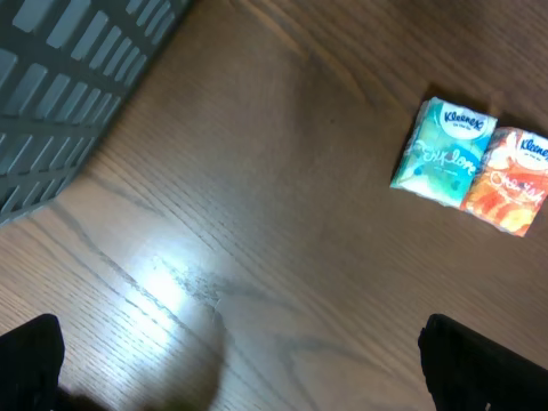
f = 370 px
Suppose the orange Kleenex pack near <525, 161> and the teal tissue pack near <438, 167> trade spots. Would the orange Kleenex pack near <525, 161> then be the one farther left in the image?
yes
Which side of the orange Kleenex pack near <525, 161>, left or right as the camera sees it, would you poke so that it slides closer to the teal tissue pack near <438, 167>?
right
